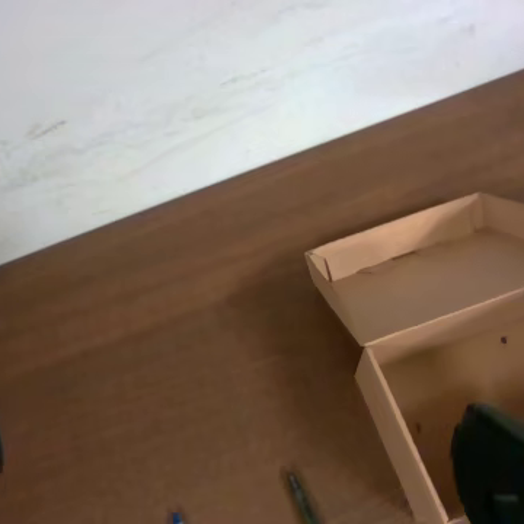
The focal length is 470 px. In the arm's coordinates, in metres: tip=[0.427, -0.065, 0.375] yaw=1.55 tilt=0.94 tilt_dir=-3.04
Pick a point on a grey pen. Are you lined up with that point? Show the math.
Grey pen: at (300, 497)
Going straight down, the gripper lands at: (300, 488)
Gap right in the image ≈ 0.000 m
Gap up in the image ≈ -0.007 m
Image right, in the arm's axes = (cos(yaw), sin(yaw)) = (cos(1.55), sin(1.55)) = (0.021, 1.000)
Image up, in the arm's axes = (-sin(yaw), cos(yaw)) = (-1.000, 0.021)
Move = gap right × image right + gap up × image up = 0.000 × (0.021, 1.000) + (-0.007) × (-1.000, 0.021) = (0.007, 0.000) m
Goal = tip + move = (0.427, -0.065) + (0.007, 0.000) = (0.434, -0.065) m
Length of the move = √(0.007² + 0.000²) = 0.007 m
Lined up (within 0.02 m)? 0.007 < 0.02, so yes
